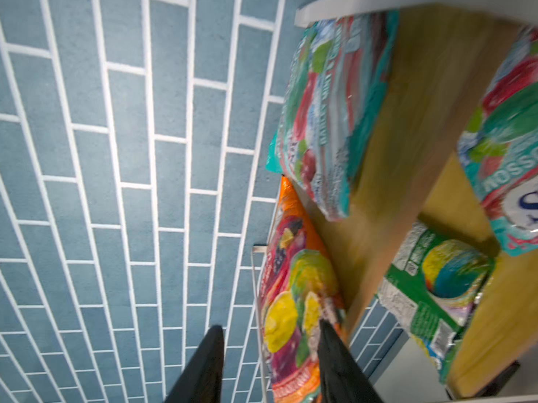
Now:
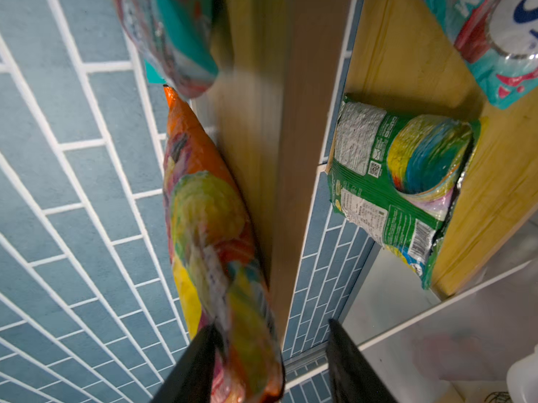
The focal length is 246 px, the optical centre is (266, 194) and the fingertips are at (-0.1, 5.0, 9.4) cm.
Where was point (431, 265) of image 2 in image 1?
[449, 362]
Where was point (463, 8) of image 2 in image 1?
[486, 186]
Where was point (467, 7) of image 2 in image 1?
[489, 186]
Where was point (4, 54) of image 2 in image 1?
[188, 134]
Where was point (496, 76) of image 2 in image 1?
[506, 234]
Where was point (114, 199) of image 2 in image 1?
[205, 232]
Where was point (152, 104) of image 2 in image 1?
[256, 177]
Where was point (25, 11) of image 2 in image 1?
[210, 116]
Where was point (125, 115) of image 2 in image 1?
[237, 180]
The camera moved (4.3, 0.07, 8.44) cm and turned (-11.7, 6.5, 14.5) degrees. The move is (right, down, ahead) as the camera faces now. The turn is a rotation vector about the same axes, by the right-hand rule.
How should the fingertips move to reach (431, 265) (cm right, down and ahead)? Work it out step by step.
Match in image 1: (449, 362)
Lens distortion: small, but non-square pixels can throw off triangulation
Estimated depth ≈ 20.0 cm
Right of the camera ≈ 13.4 cm
Down from the camera ≈ 5.3 cm
From the fingertips = (right, down, depth) - fingertips = (13.4, 5.3, 20.0) - (-0.1, 5.0, 9.4) = (13.5, 0.3, 10.6) cm
Between the fingers? no
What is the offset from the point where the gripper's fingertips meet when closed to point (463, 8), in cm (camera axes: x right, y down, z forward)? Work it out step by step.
Match in image 1: (486, 186)
Lens distortion: small, but non-square pixels can throw off triangulation
Estimated depth ≈ 13.5 cm
Right of the camera ≈ 10.8 cm
Down from the camera ≈ -9.6 cm
From the fingertips = (right, down, depth) - fingertips = (10.8, -9.6, 13.5) - (-0.1, 5.0, 9.4) = (10.9, -14.6, 4.1) cm
Between the fingers? no
